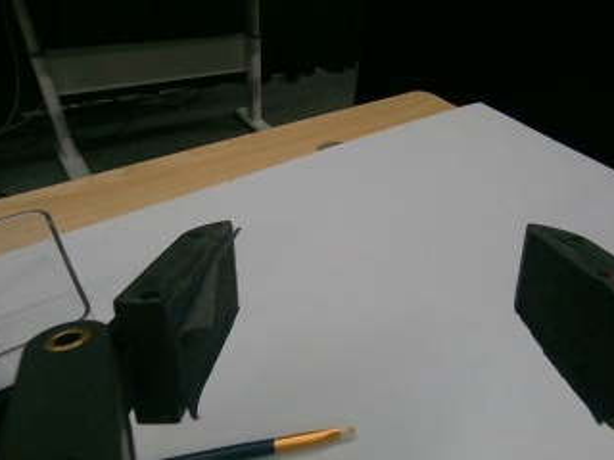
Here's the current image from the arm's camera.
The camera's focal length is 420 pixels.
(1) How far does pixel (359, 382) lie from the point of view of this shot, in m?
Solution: Roughly 0.251 m
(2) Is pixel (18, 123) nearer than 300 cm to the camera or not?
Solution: Yes
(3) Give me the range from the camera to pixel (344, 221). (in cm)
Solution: Roughly 36.6 cm
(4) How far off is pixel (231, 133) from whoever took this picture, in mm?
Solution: Roughly 1844 mm
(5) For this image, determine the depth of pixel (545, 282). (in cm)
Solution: Roughly 8.5 cm
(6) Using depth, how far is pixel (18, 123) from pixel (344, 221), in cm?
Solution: Roughly 184.8 cm
